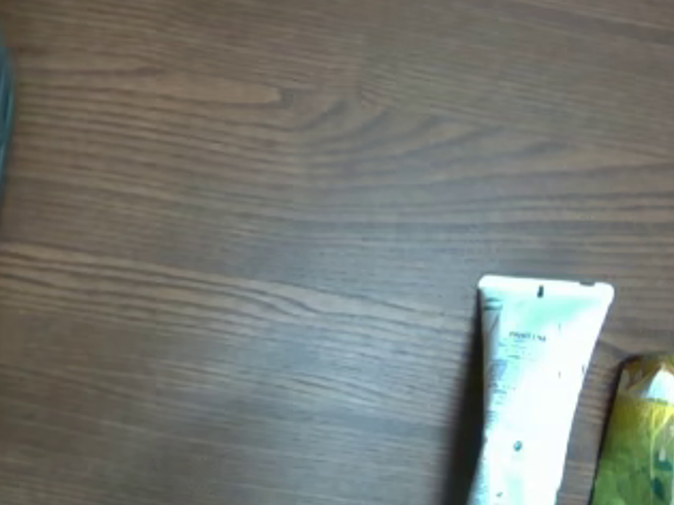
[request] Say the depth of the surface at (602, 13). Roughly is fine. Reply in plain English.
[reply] 49 centimetres.
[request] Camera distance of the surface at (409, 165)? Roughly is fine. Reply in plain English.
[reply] I'd estimate 44 centimetres.
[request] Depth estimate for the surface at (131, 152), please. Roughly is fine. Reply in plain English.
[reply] The depth is 42 centimetres.
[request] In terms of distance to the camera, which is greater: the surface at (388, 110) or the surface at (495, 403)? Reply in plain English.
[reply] Farther: the surface at (388, 110)
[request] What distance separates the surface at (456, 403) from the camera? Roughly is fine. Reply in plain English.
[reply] Maybe 42 centimetres.
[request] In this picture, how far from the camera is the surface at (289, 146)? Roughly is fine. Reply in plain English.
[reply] It's about 43 centimetres away.
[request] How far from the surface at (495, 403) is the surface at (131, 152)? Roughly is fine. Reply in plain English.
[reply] 26 centimetres
